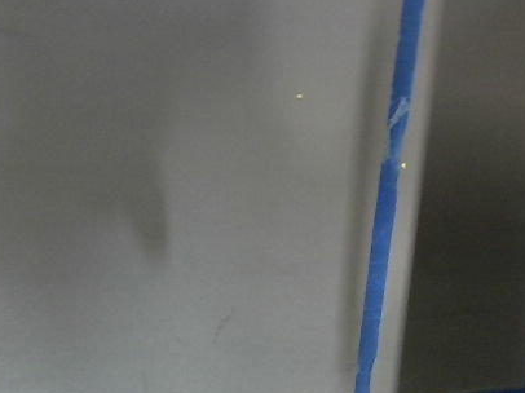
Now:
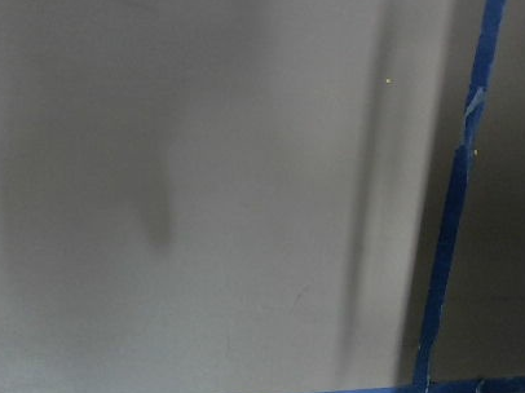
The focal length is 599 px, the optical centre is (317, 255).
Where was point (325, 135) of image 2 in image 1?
[234, 157]
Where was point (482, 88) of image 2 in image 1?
[406, 98]
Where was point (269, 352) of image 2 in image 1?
[192, 387]
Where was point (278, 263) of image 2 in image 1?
[194, 294]
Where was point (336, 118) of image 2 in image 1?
[246, 138]
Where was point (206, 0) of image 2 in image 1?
[87, 21]
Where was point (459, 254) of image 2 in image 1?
[394, 271]
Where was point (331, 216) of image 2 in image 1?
[249, 241]
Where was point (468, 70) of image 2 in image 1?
[389, 79]
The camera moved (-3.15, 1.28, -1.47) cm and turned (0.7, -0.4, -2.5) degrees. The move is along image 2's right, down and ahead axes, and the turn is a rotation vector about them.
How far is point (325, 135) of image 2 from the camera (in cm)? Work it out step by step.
Match in image 1: (234, 157)
Lens distortion: small
Without the rotation = (234, 157) rotated by (-0.7, 0.4, 2.5) degrees = (243, 161)
Shift in x = 243 - 325 = -82 px
Pixels from centre = 243 - 317 = -74 px
Depth = (focal length * move right - pixels from centre * move ahead) / shift = (599 * (-3.15) - (-74) * (-1.47)) / (-82) = (-1886.85 - 108.78) / (-82) = -1995.63 / (-82) = 24.3 cm
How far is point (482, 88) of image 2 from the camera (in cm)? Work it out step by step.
Match in image 1: (406, 98)
Lens distortion: small
Without the rotation = (406, 98) rotated by (-0.7, 0.4, 2.5) degrees = (417, 110)
Shift in x = 417 - 482 = -65 px
Pixels from centre = 417 - 317 = 100 px
Depth = (focal length * move right - pixels from centre * move ahead) / shift = (599 * (-3.15) - 100 * (-1.47)) / (-65) = (-1886.85 - (-147)) / (-65) = -1739.85 / (-65) = 26.8 cm
